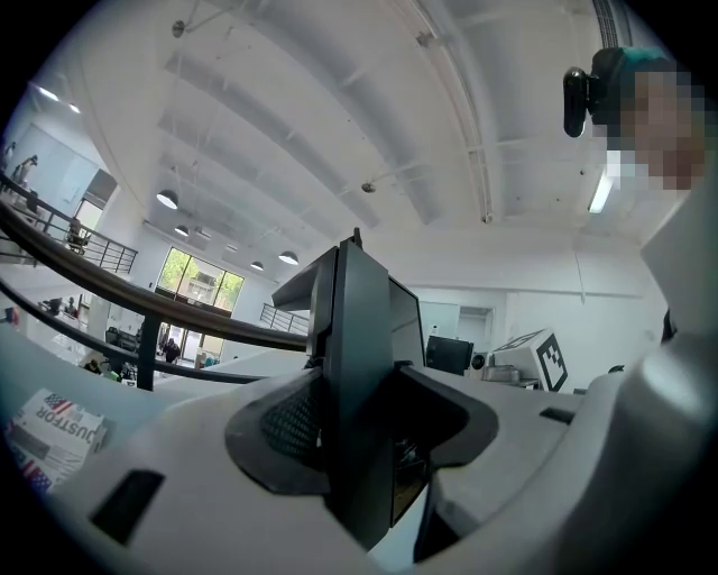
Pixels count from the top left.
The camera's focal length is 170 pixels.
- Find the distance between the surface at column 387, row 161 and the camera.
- 230.4 cm
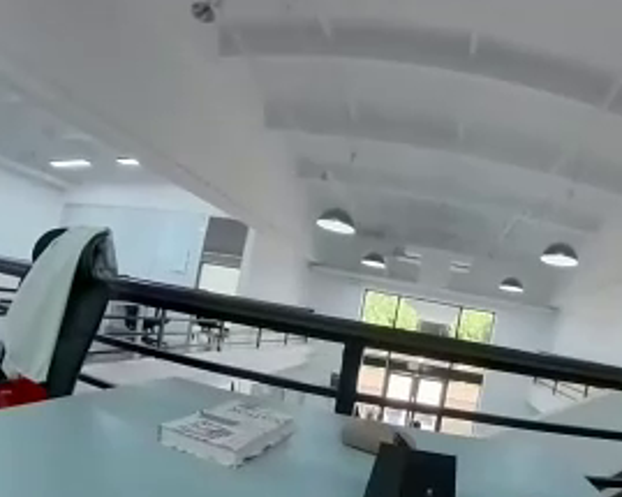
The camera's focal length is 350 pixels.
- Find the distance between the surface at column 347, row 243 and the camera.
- 736.2 cm
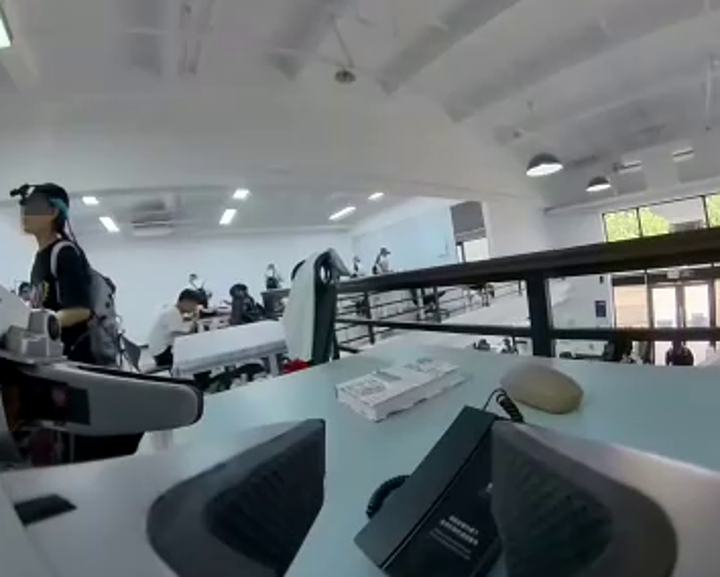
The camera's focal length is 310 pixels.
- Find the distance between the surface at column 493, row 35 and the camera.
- 286.9 cm
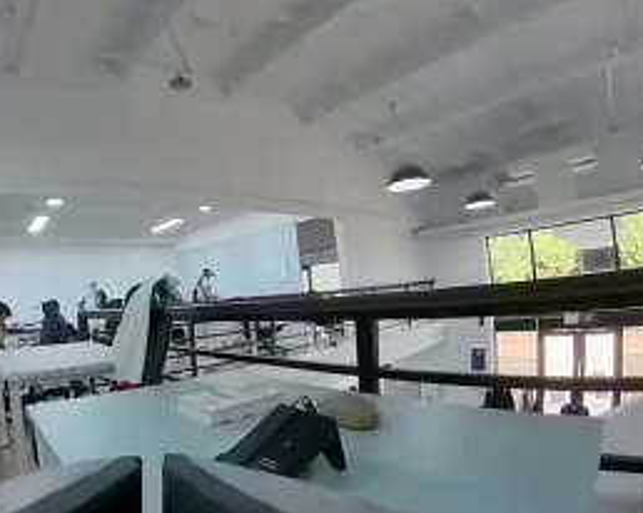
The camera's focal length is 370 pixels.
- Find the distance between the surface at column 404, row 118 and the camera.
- 590.0 cm
